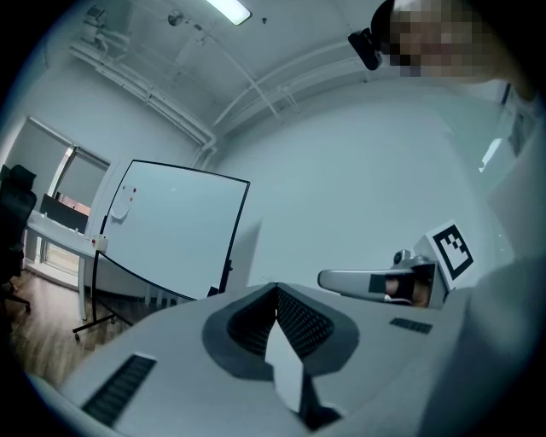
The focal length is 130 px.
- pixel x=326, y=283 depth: 0.161 meters
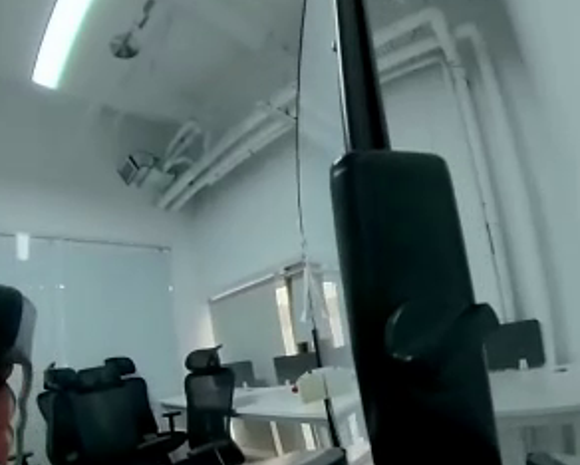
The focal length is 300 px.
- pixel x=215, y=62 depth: 2.719 meters
